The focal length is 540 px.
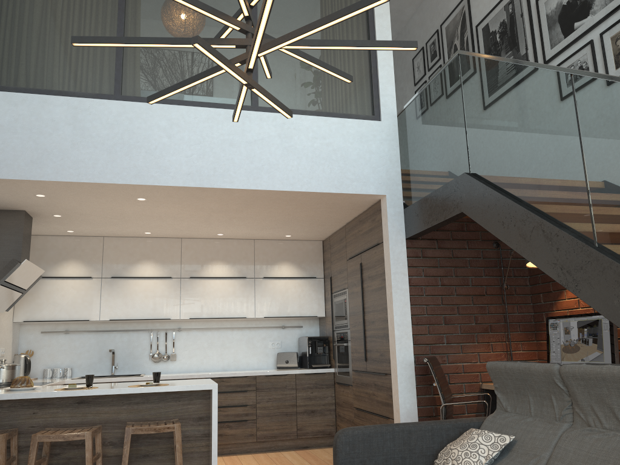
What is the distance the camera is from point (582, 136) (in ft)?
9.06

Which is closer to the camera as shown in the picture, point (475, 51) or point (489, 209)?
point (489, 209)

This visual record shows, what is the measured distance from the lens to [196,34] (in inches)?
185

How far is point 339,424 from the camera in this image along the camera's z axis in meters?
5.91

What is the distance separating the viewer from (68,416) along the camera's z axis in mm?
3985

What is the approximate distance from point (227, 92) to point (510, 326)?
127 inches

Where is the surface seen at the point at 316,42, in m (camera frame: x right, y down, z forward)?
(0.02, -0.67, 1.89)

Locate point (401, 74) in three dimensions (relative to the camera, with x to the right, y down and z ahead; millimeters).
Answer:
(1333, -2316, 7855)

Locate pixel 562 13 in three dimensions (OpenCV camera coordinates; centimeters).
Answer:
(215, -187, 456)

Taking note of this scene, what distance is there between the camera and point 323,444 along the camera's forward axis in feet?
19.7

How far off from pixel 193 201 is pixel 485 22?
11.9ft

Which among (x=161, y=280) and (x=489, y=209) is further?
(x=161, y=280)

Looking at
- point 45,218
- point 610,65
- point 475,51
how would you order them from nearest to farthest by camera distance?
point 610,65 < point 45,218 < point 475,51

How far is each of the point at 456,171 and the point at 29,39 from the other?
3535 millimetres

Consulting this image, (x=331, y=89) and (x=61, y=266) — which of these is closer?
(x=331, y=89)

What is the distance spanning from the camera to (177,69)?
4.58m

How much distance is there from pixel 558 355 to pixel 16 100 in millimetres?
4709

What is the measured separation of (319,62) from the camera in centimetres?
212

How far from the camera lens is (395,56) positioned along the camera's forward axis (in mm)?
8067

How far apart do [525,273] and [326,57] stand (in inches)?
107

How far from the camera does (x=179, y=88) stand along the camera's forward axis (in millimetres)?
2059

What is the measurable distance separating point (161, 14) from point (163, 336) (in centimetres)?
357

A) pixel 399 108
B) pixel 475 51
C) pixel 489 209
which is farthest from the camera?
pixel 399 108
